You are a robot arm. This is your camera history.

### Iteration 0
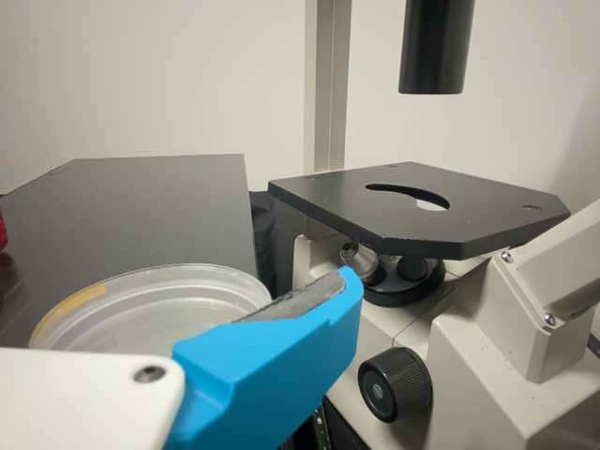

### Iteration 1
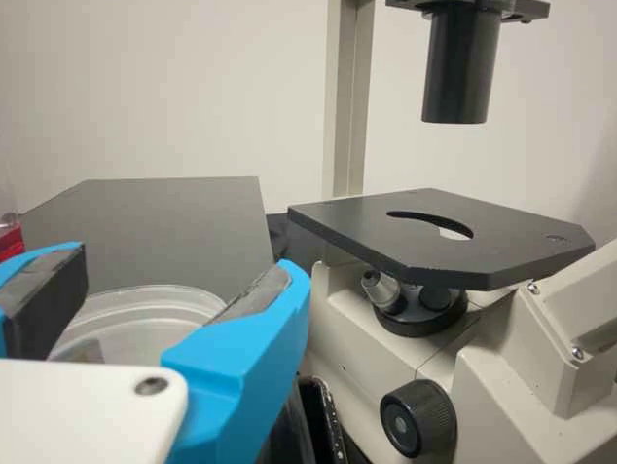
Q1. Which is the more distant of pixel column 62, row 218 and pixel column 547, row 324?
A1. Pixel column 62, row 218.

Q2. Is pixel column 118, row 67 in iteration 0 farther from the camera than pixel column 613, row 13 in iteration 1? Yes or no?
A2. Yes.

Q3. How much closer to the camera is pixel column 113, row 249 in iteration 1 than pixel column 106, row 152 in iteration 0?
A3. 59.3 centimetres.

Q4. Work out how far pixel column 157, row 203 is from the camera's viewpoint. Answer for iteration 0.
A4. 39.1 centimetres.

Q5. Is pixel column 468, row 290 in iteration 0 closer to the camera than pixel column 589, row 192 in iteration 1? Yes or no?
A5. Yes.

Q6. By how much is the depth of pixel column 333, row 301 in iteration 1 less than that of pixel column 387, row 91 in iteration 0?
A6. 53.7 centimetres.

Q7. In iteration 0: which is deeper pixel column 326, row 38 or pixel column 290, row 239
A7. Pixel column 290, row 239.

